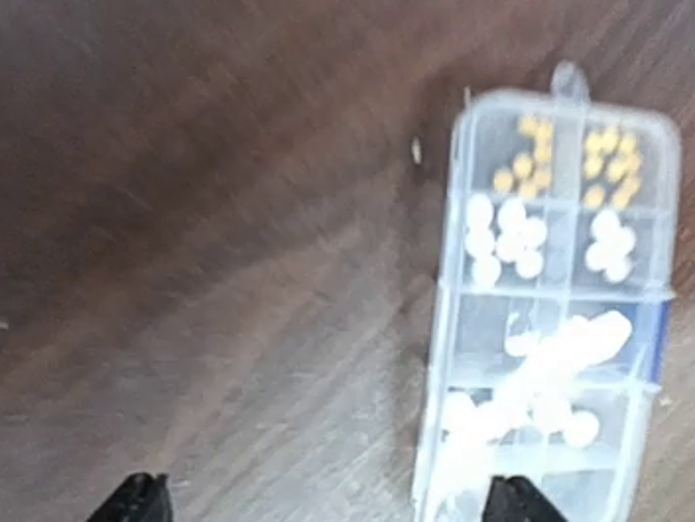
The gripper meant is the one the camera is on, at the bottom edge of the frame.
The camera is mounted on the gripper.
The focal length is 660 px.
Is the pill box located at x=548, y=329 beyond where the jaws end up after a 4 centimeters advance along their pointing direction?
Yes
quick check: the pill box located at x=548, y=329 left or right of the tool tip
Right
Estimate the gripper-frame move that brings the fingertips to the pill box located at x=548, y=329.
Right: 6.5 centimeters, down: 3.3 centimeters, forward: 8.6 centimeters
